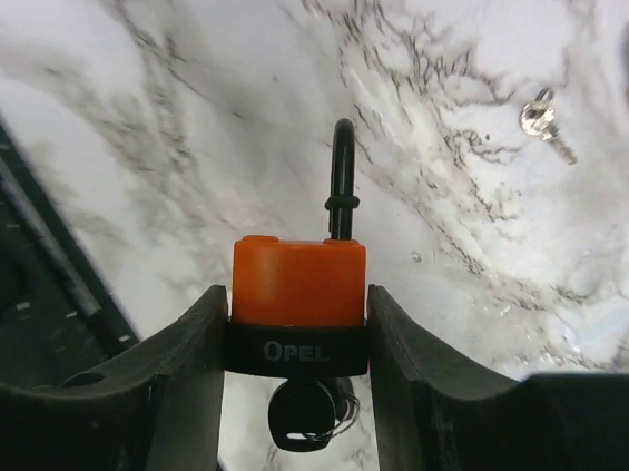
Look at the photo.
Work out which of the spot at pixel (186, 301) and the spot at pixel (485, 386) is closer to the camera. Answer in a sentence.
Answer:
Of the spot at pixel (186, 301) and the spot at pixel (485, 386), the one in front from the camera's view is the spot at pixel (485, 386).
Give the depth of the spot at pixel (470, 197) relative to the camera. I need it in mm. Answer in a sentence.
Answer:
From where the picture was taken, the spot at pixel (470, 197) is about 211 millimeters away.
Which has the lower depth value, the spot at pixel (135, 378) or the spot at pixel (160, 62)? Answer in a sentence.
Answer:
Comparing how far the spot at pixel (135, 378) and the spot at pixel (160, 62) are from the camera, the nearer is the spot at pixel (135, 378).
